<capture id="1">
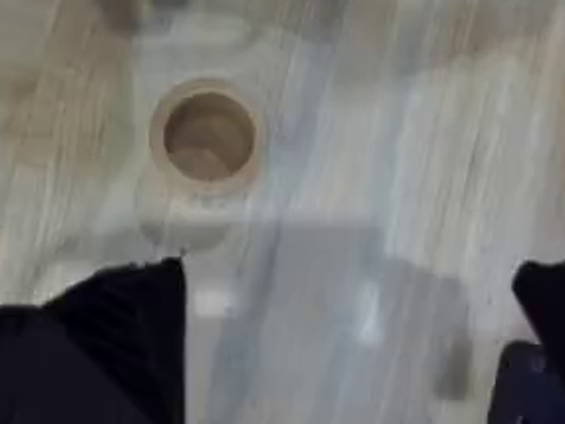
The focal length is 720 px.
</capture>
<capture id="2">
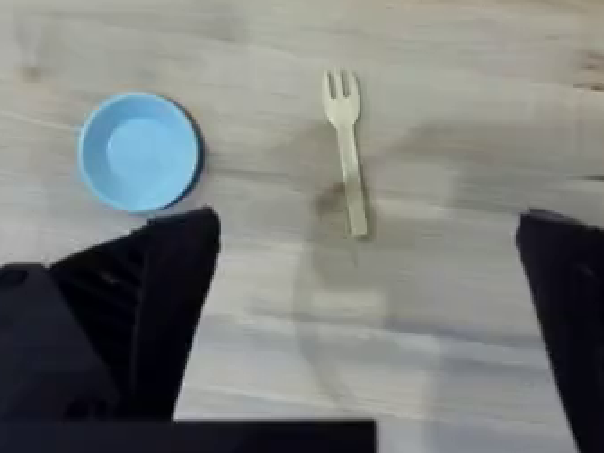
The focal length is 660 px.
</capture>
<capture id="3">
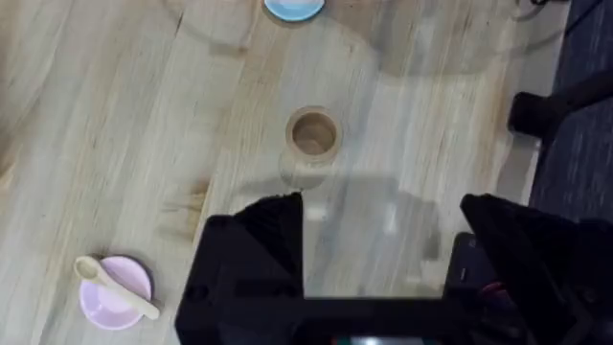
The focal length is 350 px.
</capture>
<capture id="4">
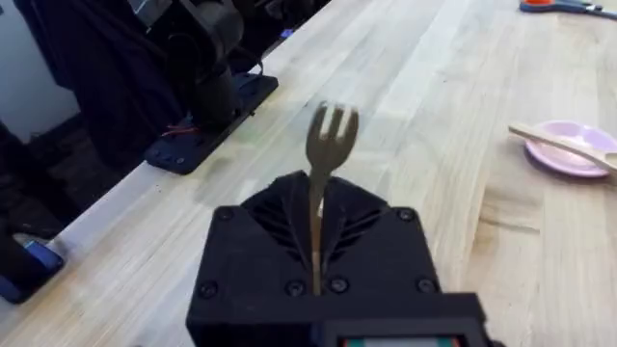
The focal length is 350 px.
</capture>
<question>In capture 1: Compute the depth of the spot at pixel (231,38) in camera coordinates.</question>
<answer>16.2 inches.</answer>
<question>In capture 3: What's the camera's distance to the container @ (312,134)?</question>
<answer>14.7 inches.</answer>
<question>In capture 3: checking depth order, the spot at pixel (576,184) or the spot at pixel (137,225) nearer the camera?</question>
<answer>The spot at pixel (137,225).</answer>
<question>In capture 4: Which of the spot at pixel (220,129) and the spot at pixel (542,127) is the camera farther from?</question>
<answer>The spot at pixel (220,129).</answer>
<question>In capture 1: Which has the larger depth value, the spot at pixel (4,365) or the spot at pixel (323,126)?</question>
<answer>The spot at pixel (323,126).</answer>
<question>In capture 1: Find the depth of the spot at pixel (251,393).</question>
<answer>15.4 inches.</answer>
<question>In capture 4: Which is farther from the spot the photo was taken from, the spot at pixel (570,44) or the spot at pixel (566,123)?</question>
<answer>The spot at pixel (570,44).</answer>
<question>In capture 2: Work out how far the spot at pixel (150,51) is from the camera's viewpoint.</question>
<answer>17.6 inches.</answer>
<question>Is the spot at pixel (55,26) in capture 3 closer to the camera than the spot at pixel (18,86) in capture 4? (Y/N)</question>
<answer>Y.</answer>
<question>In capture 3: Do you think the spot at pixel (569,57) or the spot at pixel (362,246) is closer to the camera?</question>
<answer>The spot at pixel (362,246).</answer>
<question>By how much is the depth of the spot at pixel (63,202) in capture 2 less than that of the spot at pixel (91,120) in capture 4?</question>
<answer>31.9 inches.</answer>
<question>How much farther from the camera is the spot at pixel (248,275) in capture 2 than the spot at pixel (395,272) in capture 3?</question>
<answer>2.6 inches.</answer>
